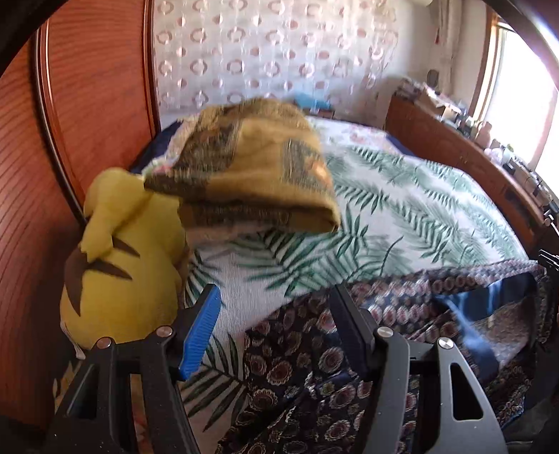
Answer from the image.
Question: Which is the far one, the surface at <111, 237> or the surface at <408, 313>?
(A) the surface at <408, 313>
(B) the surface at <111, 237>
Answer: (B)

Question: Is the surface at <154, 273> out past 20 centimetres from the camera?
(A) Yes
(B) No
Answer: (A)

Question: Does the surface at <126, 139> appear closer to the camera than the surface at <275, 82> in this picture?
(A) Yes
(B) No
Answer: (A)

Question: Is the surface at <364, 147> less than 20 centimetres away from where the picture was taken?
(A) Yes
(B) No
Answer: (B)

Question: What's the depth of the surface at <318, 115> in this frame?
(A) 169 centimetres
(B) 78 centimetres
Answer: (A)

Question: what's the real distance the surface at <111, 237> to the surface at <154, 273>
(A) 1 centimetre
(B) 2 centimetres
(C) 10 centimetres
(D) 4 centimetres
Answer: (C)

